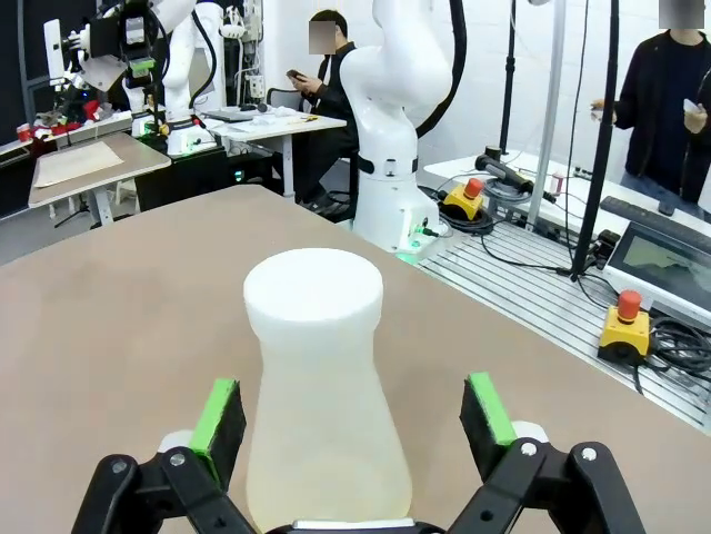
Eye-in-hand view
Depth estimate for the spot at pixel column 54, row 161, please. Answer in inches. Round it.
~63 inches
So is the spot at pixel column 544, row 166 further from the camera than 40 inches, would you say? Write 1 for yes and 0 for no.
0
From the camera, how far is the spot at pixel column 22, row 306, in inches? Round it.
~16 inches
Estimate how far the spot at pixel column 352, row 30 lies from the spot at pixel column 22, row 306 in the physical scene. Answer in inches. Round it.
~138 inches
